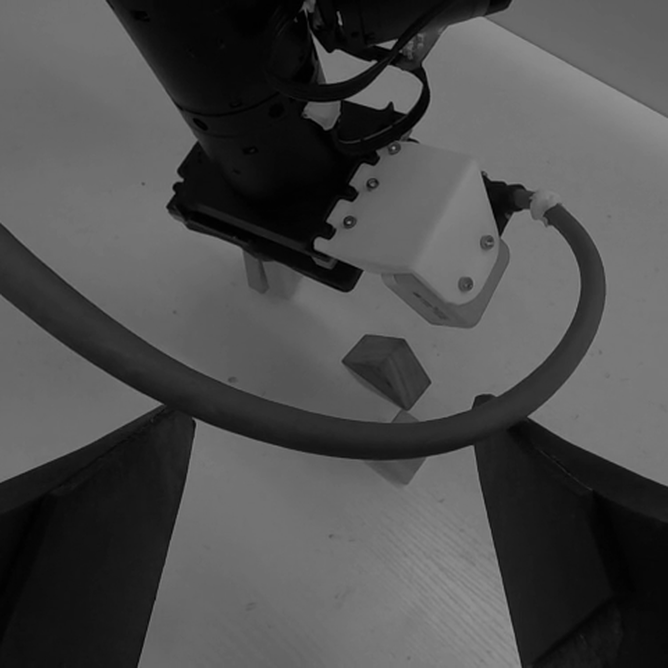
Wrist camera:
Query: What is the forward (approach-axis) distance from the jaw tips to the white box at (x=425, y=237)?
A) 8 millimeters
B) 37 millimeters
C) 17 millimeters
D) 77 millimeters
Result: D) 77 millimeters
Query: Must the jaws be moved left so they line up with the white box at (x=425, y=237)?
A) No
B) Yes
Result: A) No
